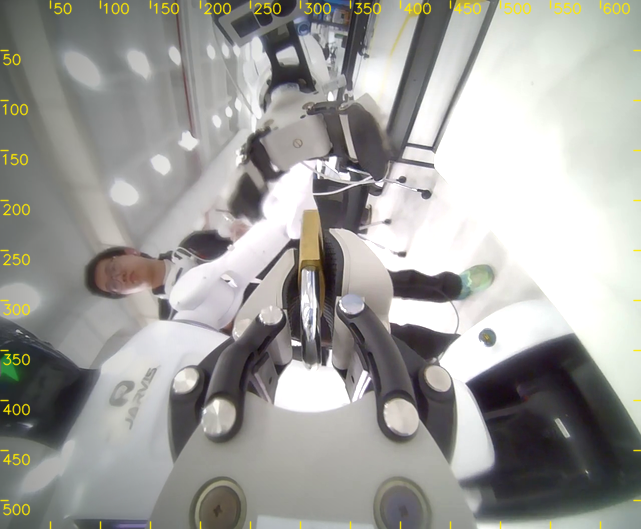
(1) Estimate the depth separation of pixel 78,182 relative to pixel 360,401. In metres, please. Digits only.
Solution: 2.59
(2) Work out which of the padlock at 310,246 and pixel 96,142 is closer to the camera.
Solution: padlock at 310,246
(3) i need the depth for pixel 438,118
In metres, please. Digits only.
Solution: 1.58
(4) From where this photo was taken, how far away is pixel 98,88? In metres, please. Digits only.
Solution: 2.68
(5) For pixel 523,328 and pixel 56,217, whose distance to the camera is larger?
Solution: pixel 56,217
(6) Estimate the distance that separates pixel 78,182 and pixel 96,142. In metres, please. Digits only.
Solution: 0.60
